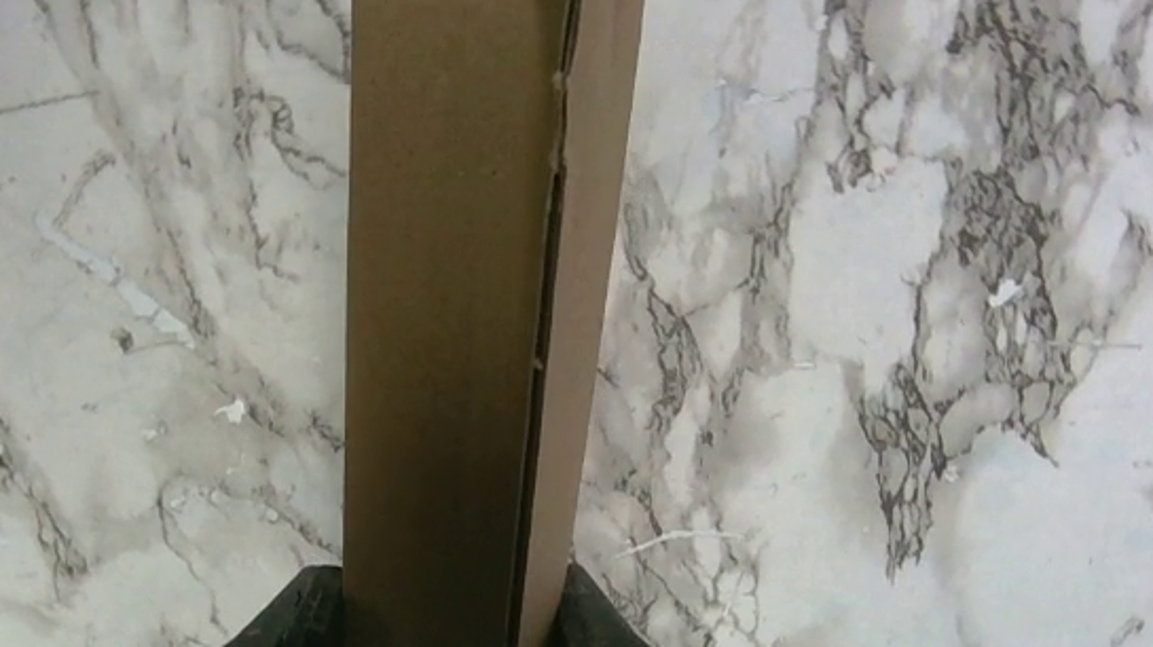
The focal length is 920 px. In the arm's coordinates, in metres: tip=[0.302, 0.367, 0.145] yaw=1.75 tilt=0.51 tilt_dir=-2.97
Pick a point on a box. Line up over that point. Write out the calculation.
Box: pixel (493, 32)
Spot straight below the gripper: (451, 578)
Offset right in the image ~ 0.007 m
Offset up in the image ~ 0.079 m
Image right, in the arm's axes = (cos(yaw), sin(yaw)) = (cos(1.75), sin(1.75)) = (-0.178, 0.984)
Image up, in the arm's axes = (-sin(yaw), cos(yaw)) = (-0.984, -0.178)
Move = offset right * image right + offset up * image up = 0.007 * (-0.178, 0.984) + 0.079 * (-0.984, -0.178) = (-0.079, -0.007) m
Goal = tip + move = (0.302, 0.367) + (-0.079, -0.007) = (0.223, 0.360) m
Length of the move = sqrt((-0.079)**2 + (-0.007)**2) = 0.079 m
Lined up already (within 0.02 m)? 0.079 >= 0.02, so no
